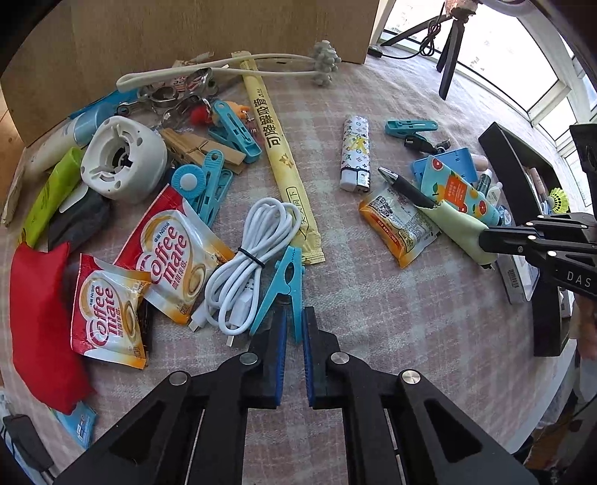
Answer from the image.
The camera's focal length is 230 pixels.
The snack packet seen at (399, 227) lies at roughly 0.152 m from the camera.
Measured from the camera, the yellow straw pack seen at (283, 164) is 0.146 m away.
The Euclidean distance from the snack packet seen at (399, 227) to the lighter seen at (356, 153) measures 0.065 m.
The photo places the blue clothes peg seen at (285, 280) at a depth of 0.122 m.
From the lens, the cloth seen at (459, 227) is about 0.146 m away.
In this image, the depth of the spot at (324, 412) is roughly 0.116 m.
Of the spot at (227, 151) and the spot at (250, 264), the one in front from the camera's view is the spot at (250, 264).
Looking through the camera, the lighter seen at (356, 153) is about 0.160 m away.
